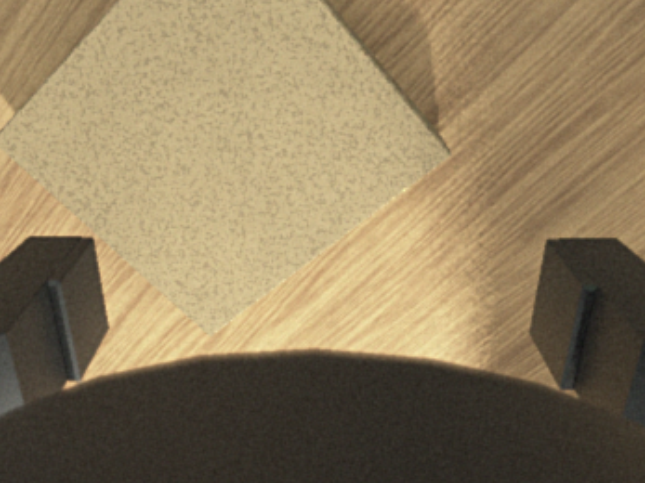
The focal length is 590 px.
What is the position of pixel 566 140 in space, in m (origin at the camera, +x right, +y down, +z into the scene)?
(0.094, -0.039, 0.233)

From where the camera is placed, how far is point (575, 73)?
221mm

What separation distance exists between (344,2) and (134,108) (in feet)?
0.278

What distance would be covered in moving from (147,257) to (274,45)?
0.097 meters

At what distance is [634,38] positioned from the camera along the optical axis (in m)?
0.215

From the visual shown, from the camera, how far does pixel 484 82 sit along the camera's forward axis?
8.77 inches

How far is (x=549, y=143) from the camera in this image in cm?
23.4

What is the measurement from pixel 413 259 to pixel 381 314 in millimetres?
32

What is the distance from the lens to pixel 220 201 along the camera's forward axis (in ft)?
0.720

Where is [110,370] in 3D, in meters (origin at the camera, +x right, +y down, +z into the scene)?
(-0.106, 0.064, 0.290)

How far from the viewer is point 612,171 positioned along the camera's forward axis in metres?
0.238

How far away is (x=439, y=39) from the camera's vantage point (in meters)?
0.216

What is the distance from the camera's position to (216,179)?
0.215 meters
